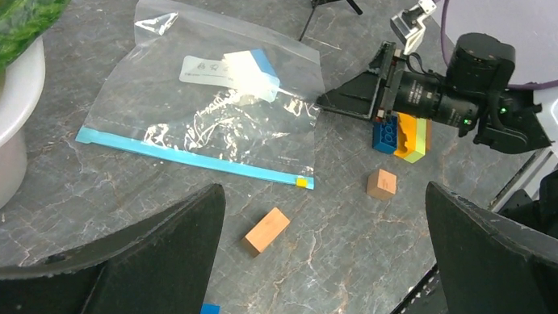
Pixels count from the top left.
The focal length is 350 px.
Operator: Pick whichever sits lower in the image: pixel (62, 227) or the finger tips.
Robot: pixel (62, 227)
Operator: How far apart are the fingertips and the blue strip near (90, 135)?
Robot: 32.8 cm
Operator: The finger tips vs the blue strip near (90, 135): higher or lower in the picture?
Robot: lower
